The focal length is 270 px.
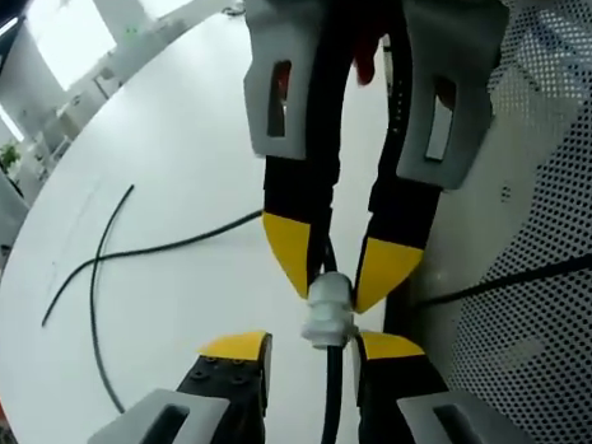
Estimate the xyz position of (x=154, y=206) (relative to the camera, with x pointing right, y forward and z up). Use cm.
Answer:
(-20.1, 34.6, 2.0)

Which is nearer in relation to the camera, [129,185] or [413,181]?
[413,181]

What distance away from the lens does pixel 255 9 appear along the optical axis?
0.070 meters

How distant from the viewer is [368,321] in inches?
7.58

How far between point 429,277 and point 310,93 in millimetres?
184

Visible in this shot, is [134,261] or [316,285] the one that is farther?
[134,261]

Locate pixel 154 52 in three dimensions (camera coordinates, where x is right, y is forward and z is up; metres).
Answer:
(-0.881, 1.240, 1.018)

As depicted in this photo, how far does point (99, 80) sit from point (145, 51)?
164.9 centimetres

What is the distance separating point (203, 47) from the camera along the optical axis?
800 mm

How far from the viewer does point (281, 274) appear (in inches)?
9.30

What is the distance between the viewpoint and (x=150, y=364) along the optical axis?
0.219 metres

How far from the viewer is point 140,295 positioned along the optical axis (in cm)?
26.9

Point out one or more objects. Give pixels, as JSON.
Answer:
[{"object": "small white cable gland", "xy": [327, 308]}, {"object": "black cable", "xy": [332, 401]}]

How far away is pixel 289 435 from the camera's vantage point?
158 mm

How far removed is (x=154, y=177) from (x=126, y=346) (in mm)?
262

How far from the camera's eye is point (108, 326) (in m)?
0.259

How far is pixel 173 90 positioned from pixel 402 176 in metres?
0.714

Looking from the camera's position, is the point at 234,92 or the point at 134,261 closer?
the point at 134,261
